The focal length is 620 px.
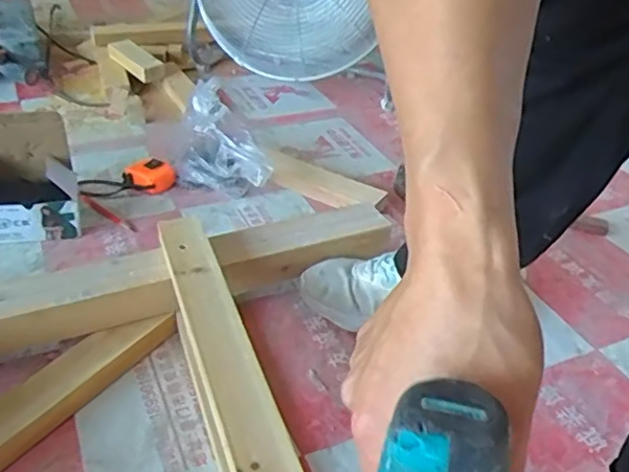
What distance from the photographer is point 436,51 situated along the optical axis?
0.860ft

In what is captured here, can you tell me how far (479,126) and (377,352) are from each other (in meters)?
0.107

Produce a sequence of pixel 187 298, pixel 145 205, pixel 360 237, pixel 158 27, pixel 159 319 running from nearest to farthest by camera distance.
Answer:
pixel 187 298 < pixel 159 319 < pixel 360 237 < pixel 145 205 < pixel 158 27

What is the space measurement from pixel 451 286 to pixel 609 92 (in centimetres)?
38.2

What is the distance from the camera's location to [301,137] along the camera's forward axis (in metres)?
1.202

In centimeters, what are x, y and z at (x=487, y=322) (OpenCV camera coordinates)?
(7.1, 3.6, 25.2)

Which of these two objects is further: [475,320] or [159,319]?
[159,319]

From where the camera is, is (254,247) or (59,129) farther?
(59,129)

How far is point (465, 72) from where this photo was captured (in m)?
0.260

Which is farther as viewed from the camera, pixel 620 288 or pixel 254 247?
pixel 620 288

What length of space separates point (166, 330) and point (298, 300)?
179mm

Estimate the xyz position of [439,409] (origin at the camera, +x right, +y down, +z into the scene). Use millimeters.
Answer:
(44, 61, 214)

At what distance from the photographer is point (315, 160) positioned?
3.761 feet

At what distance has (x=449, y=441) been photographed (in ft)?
0.658

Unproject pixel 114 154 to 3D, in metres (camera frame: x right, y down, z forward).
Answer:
(-0.352, -0.143, 1.092)

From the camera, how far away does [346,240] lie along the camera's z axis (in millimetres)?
813

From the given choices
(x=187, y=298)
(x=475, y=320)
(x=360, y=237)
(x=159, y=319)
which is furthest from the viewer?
(x=360, y=237)

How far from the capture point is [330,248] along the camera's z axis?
80.8cm

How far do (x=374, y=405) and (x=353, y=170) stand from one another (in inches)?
34.79

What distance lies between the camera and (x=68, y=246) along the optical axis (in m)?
0.875

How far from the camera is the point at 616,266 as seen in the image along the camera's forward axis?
923mm

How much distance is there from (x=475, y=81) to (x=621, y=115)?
367mm

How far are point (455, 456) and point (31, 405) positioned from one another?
540 millimetres
